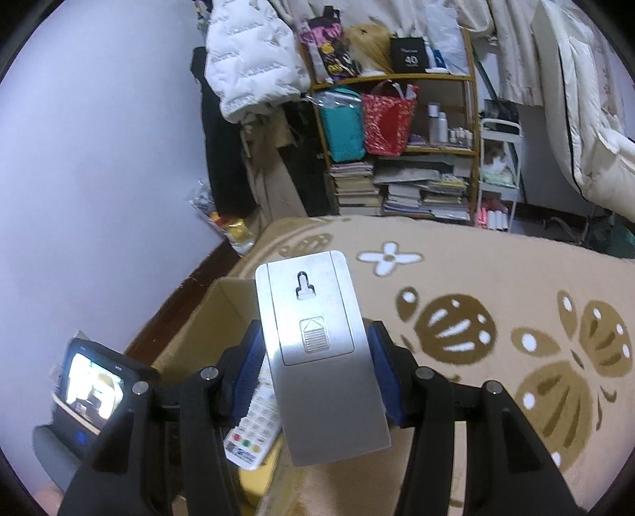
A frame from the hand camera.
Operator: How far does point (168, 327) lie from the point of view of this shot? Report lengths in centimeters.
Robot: 103.8 centimetres.
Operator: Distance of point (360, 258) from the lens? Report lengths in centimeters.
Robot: 43.4 centimetres.
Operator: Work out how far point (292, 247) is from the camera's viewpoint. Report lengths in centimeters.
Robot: 53.3 centimetres.
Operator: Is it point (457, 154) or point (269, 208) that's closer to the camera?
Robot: Point (457, 154).
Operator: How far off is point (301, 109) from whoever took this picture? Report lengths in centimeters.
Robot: 103.6 centimetres.
